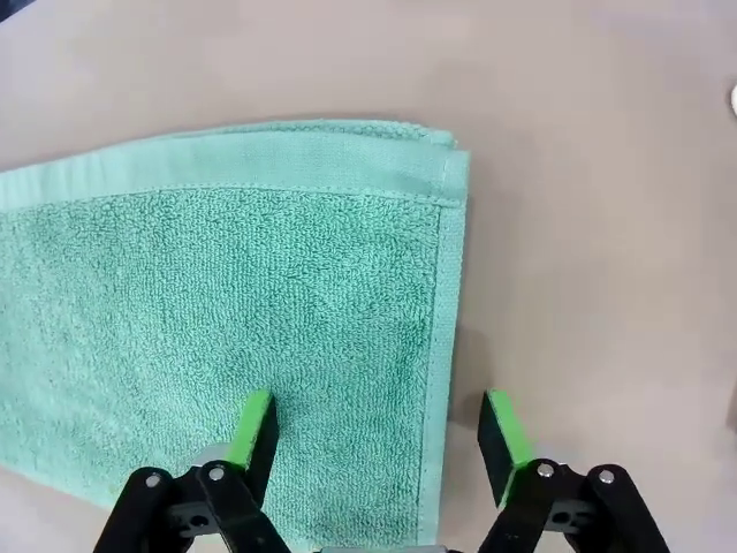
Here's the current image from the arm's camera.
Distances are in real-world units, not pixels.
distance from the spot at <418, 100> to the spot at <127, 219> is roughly 11.6 centimeters
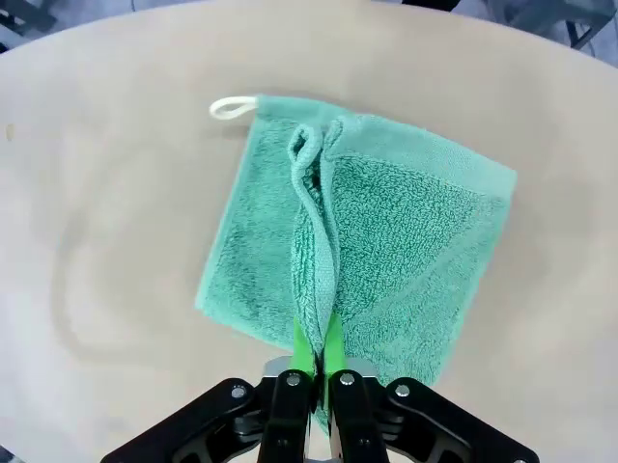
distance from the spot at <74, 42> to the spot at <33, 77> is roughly 6.5 centimeters
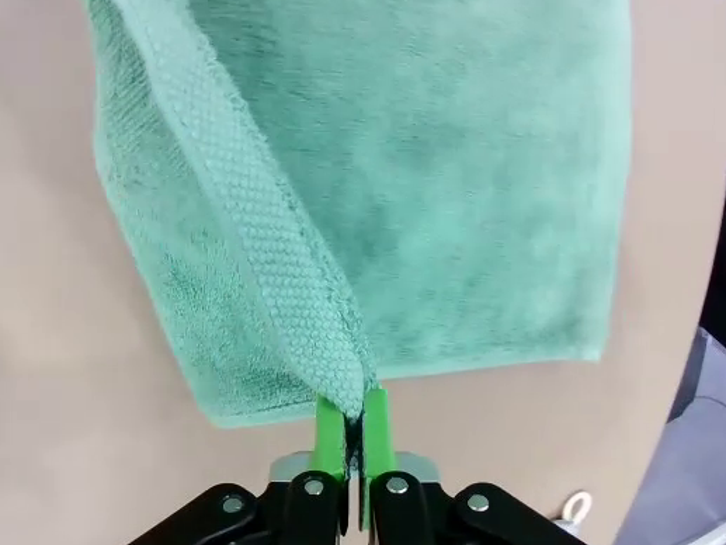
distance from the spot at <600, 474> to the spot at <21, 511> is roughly 38.8 centimeters
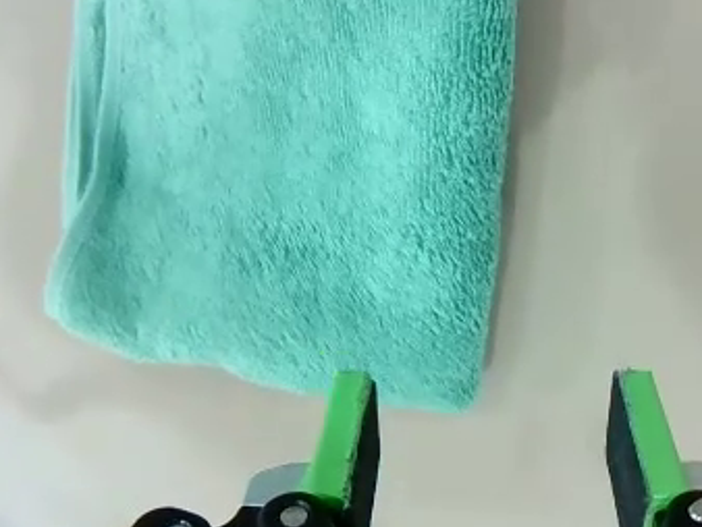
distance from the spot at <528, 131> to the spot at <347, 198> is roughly 6.0 centimeters
